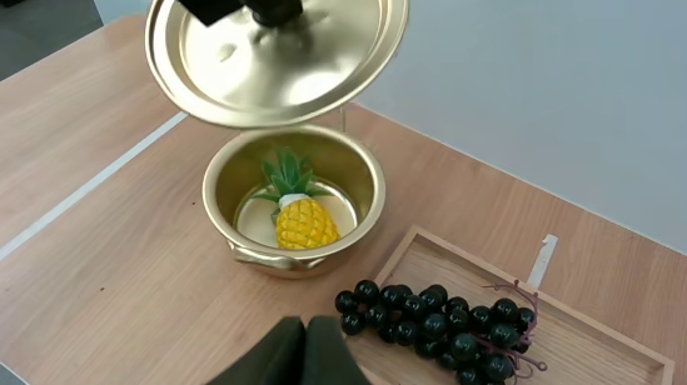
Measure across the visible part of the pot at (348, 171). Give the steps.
Physical span ≈ 15.8 cm
Edges: (207, 214), (385, 189)
Span in the image = √((385 − 207)² + (214 − 189)²) = 180 px
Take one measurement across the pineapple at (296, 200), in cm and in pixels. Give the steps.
Physical span ≈ 5.4 cm
Edges: (272, 213), (319, 188)
Span in the image = √((319 − 272)² + (213 − 188)²) = 53 px
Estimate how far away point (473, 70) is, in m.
0.51
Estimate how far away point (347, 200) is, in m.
0.50
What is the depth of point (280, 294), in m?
0.46
